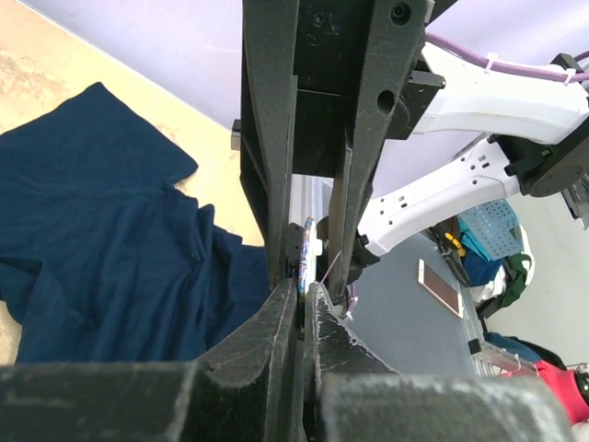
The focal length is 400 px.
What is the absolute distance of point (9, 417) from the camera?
0.033 metres

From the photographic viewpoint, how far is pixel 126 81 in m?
0.614

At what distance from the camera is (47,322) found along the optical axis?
0.345m

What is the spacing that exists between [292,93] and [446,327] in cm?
78.7

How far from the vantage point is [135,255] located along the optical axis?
460 millimetres

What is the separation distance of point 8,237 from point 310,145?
349mm

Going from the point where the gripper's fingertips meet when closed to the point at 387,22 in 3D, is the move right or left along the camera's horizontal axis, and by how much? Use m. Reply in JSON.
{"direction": "right", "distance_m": 0.032}

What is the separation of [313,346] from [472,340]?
0.907 meters

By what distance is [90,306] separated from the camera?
1.311 feet

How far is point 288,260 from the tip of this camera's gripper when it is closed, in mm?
17

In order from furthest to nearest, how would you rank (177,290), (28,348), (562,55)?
(177,290) → (562,55) → (28,348)

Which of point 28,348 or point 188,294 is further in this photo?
point 188,294

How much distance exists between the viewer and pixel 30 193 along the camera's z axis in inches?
16.95

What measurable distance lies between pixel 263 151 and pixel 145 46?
597 mm

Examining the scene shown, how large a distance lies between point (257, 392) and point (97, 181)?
0.495m

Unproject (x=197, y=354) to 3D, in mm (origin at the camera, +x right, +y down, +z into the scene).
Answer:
(-103, 143, 432)

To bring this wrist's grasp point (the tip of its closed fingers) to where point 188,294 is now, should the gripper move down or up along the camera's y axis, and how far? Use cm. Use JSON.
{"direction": "down", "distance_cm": 6.0}

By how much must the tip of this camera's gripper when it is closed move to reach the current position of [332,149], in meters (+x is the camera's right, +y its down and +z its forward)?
(0.015, -0.059, 0.041)

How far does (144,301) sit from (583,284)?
262.6 cm

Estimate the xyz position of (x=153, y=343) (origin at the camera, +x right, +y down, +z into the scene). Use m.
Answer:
(-0.145, 0.127, 0.421)

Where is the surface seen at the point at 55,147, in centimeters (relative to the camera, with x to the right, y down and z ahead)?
(-27.4, -8.4, 47.5)

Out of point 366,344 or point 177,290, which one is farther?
point 366,344

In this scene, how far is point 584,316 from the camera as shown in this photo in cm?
216.9

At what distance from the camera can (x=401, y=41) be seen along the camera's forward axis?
0.152m

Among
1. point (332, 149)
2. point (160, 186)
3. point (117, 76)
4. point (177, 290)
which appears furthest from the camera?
point (117, 76)

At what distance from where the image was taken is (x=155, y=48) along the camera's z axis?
656 millimetres

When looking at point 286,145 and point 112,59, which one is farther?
point 112,59
